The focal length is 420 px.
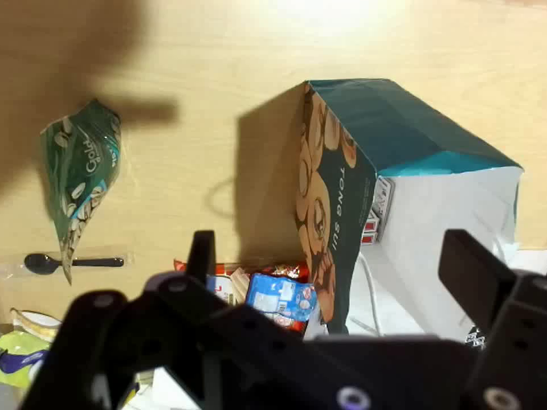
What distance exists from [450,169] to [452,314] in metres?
0.178

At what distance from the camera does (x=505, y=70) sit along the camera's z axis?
551 mm

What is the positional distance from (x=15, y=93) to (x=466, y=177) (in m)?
0.492

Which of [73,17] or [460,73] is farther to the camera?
[460,73]

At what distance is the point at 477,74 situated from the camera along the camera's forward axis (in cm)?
54.8

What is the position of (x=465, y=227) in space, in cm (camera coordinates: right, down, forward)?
(17.5, 2.1, 39.2)

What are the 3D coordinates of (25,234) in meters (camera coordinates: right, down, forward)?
(-0.343, 0.042, 0.563)

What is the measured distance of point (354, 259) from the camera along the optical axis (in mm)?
341

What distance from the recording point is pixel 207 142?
0.536 meters

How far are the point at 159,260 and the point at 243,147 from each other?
0.706ft

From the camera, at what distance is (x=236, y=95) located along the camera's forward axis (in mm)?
512

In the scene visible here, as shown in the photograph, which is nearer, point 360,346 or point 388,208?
point 360,346

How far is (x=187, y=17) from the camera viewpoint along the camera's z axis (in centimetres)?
46.0

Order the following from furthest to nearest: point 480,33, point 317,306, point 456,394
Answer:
point 317,306, point 480,33, point 456,394

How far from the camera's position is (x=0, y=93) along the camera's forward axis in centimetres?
46.9

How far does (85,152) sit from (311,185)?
253 millimetres

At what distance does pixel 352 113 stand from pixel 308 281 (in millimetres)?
316

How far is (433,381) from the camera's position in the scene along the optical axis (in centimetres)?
8.5

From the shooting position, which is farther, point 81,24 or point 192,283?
point 81,24

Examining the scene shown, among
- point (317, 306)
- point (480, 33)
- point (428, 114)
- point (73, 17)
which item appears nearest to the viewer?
point (428, 114)

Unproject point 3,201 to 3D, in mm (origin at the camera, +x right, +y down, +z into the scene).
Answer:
(-356, -5, 535)

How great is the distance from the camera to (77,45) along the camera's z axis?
0.456 meters

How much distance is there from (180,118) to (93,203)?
0.506 ft
